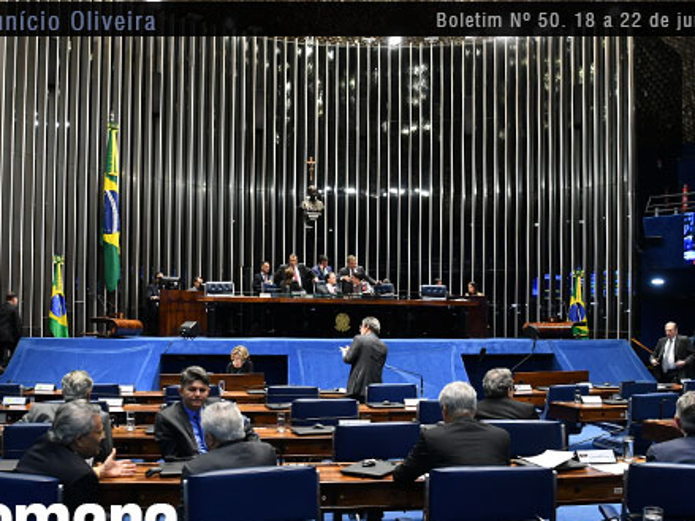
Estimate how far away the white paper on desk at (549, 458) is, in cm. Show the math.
Opposite edges: (520, 459), (572, 459)
True size ≈ 25.8 cm
Size in pixels = 572 - 520 = 52 px
Focal length ≈ 710 px
Distance from the camera = focal length · true size / size in pixels = 710 · 25.8 / 52 = 352.3 cm
